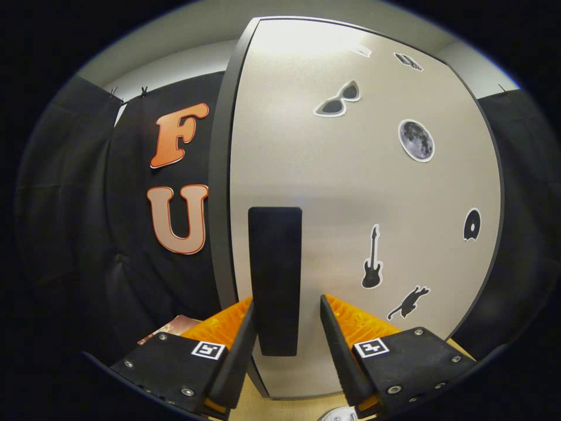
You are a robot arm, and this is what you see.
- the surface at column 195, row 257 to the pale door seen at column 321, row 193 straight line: 69 cm.
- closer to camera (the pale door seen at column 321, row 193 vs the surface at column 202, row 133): The pale door seen at column 321, row 193.
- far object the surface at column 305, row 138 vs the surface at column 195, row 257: The surface at column 195, row 257.
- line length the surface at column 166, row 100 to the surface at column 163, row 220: 69 cm.
